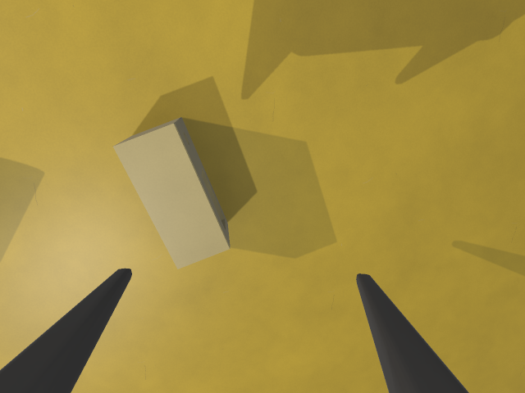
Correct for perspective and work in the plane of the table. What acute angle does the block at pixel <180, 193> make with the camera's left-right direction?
Roughly 70°.
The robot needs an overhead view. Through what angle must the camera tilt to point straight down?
Roughly 20°.
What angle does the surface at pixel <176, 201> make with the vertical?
Roughly 90°.
